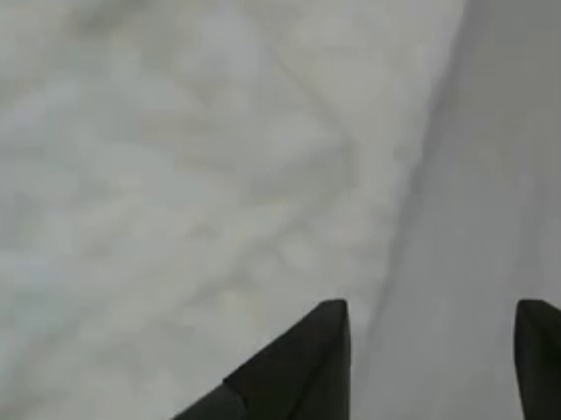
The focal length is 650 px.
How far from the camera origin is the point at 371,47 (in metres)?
0.253

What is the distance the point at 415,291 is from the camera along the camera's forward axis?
220mm

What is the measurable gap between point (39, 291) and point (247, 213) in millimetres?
67

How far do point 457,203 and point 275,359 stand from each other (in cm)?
16.7

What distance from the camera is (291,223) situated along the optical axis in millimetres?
218

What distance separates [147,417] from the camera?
193 mm

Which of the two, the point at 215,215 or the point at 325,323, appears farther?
the point at 215,215

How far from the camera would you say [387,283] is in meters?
0.219

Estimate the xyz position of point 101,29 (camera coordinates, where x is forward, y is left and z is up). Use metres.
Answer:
(0.241, 0.062, 0.064)

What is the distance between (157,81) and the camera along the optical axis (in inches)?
9.26

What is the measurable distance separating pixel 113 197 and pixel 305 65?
0.084 meters

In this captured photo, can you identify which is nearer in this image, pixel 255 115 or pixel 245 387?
pixel 245 387

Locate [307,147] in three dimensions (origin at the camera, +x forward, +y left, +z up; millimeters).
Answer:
(230, -10, 22)

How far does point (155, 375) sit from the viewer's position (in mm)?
198

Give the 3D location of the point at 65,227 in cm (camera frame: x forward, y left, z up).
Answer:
(21.6, 6.7, -0.6)

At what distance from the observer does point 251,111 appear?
9.20 inches

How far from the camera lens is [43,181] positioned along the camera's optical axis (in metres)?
0.220

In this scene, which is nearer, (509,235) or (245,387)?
(245,387)

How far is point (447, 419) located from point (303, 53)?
14.2cm

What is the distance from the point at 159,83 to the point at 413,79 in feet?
0.313

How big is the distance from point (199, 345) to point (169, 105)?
0.084 metres
